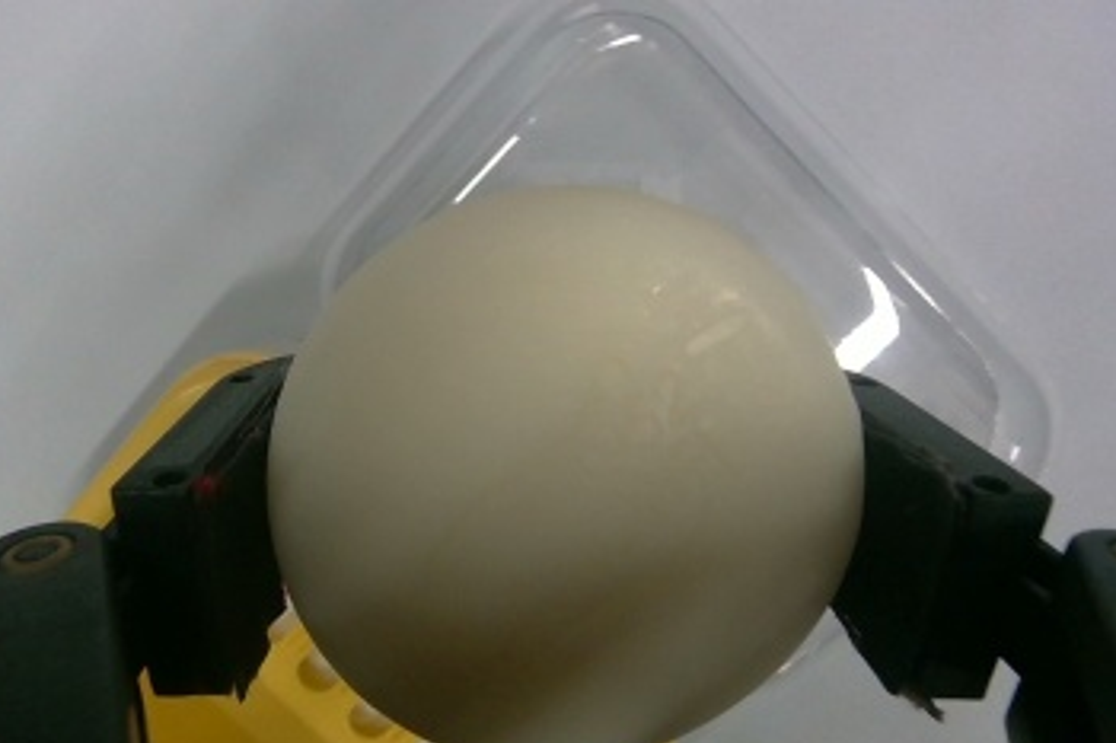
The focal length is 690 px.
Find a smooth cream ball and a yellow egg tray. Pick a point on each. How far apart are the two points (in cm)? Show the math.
Smooth cream ball: at (565, 467), depth ~ 7.1 cm
Yellow egg tray: at (301, 725), depth ~ 17.2 cm
Gap across the image ~ 9.3 cm
Depth gap = 17.2 - 7.1 = 10.1 cm
Distance = sqrt(gap across the image**2 + depth gap**2) = sqrt(9.3**2 + 10.1**2) = 13.7 cm
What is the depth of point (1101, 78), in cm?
13.4
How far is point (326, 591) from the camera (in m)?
0.078
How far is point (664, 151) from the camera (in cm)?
14.6
